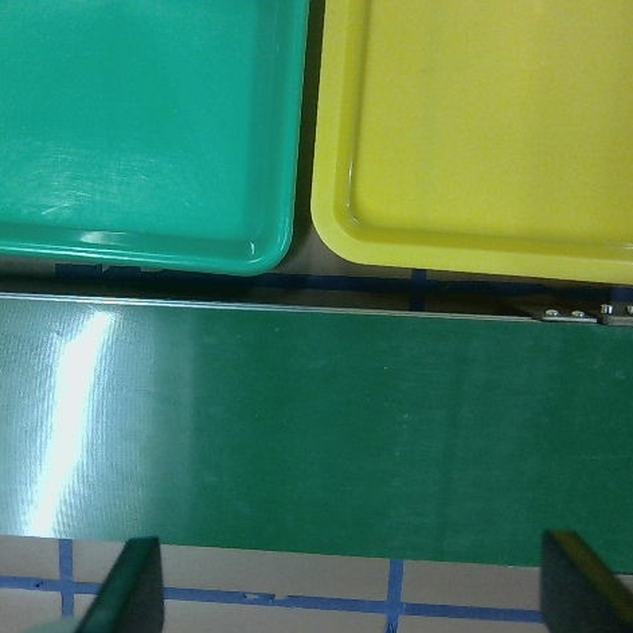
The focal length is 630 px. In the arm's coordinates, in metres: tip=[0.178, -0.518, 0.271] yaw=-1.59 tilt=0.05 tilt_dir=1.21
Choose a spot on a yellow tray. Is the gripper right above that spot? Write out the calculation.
Yellow tray: pixel (520, 137)
Where the gripper would land: (339, 387)
Offset right in the picture ≈ 0.118 m
Offset up in the picture ≈ 0.151 m
Picture right, in the arm's axes = (cos(yaw), sin(yaw)) = (cos(-1.59), sin(-1.59)) = (-0.019, -1.000)
Picture up, in the arm's axes = (-sin(yaw), cos(yaw)) = (1.000, -0.019)
Move = offset right × picture right + offset up × picture up = 0.118 × (-0.019, -1.000) + 0.151 × (1.000, -0.019) = (0.149, -0.121) m
Target = tip + move = (0.178, -0.518) + (0.149, -0.121) = (0.327, -0.639) m
Length of the move = √(0.149² + (-0.121)²) = 0.192 m
Lined up (within 0.02 m)? 0.192 ≥ 0.02, so no
